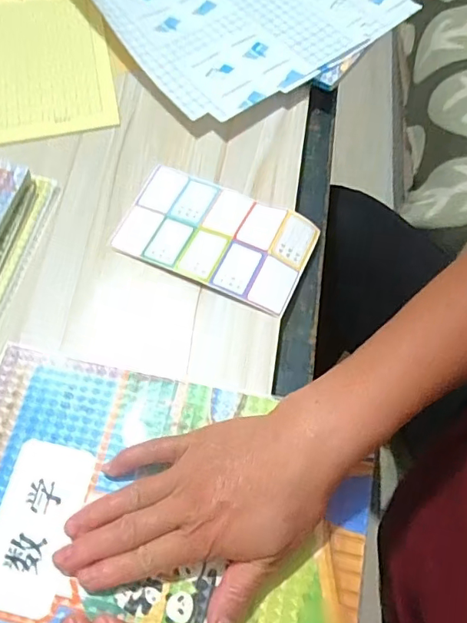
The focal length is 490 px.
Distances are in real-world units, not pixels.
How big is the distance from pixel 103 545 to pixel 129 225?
23.8 cm

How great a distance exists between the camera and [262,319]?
1.173 feet

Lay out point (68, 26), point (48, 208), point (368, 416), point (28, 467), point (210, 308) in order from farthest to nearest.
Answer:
point (68, 26)
point (48, 208)
point (210, 308)
point (28, 467)
point (368, 416)

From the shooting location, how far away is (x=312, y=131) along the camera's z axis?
459 millimetres

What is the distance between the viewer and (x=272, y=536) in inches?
9.97

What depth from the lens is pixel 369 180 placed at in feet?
3.972

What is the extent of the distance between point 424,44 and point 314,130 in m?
0.454

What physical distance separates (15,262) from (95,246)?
2.45 inches

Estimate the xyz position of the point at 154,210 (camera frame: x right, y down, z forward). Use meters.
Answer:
(-0.065, -0.081, 0.401)

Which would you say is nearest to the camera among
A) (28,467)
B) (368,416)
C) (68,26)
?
(368,416)

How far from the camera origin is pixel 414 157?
749 mm

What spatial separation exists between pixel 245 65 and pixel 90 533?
40.7 cm

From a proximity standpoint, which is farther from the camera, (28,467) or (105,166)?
(105,166)

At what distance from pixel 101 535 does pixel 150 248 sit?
211 mm

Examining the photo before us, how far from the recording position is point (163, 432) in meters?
0.314

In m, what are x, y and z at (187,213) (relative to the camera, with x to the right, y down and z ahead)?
(-0.038, -0.077, 0.395)

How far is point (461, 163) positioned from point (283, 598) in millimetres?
573

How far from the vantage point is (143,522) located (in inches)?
10.60

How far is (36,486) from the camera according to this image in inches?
11.72

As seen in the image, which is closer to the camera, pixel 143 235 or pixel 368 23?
pixel 143 235

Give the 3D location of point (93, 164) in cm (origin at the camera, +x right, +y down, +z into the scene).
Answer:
(-12.1, -12.5, 42.5)

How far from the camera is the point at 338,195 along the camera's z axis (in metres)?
0.527
